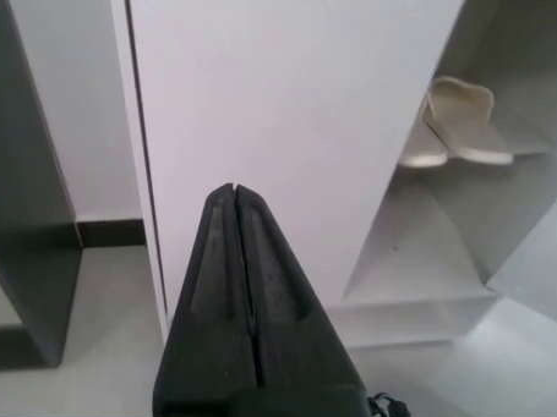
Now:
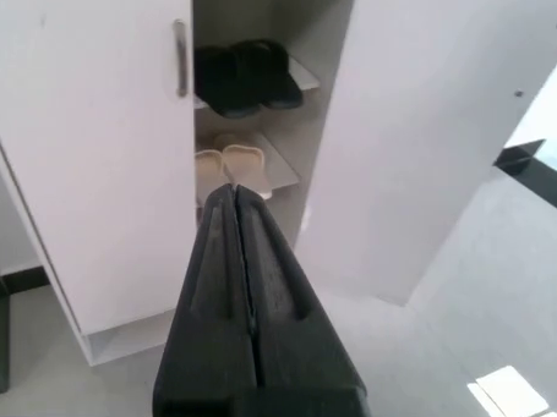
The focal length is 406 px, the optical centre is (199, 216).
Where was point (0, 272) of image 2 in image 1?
[77, 217]
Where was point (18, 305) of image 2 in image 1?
[92, 263]
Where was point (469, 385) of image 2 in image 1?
out of view
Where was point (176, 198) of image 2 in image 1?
[381, 120]
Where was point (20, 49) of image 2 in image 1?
out of view
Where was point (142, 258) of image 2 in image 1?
[287, 220]
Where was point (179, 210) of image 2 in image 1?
[375, 146]
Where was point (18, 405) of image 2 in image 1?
[68, 390]
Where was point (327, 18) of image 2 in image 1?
out of view
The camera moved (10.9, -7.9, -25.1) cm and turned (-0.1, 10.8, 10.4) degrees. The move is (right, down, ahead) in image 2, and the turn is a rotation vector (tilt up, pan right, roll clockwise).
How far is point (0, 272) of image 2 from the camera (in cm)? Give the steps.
In image 1: (77, 217)
Lens distortion: small
Corrected for the turn = (77, 217) rotated by (0.1, -10.8, -10.4) degrees = (-10, 247)
Shift in y = 247 - 272 = -25 px
Pixels from centre = 247 - 216 = 31 px
Depth = (focal length * move down - pixels from centre * move ahead) / shift = (406 * (-7.9) - 31 * (-25.1)) / (-25) = (-3207.4 - (-778.1)) / (-25) = -2429.3 / (-25) = 97.2 cm
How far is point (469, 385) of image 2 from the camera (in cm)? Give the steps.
In image 1: out of view, so can't triangulate
Estimated depth: about 87.2 cm
